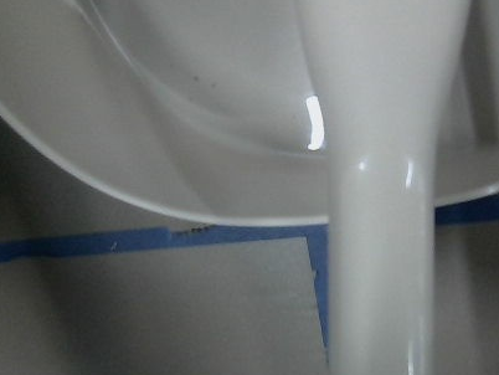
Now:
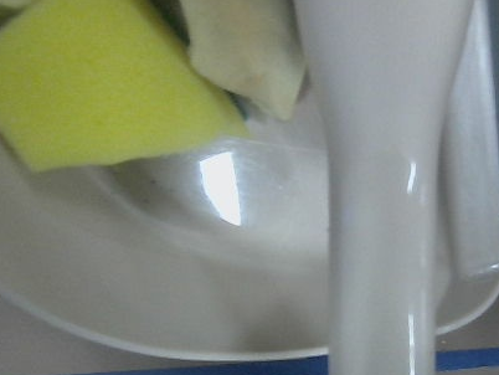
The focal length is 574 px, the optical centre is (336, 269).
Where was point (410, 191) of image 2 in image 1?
moved
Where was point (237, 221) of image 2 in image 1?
out of view
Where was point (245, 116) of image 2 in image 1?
out of view
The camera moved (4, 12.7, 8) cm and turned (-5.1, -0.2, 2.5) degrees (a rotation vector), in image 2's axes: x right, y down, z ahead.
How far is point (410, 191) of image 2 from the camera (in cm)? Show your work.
In image 1: it moved, so can't triangulate
Depth by eye ~ 11.8 cm
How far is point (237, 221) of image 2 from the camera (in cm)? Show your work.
In image 1: out of view, so can't triangulate
Depth by eye ~ 20.5 cm
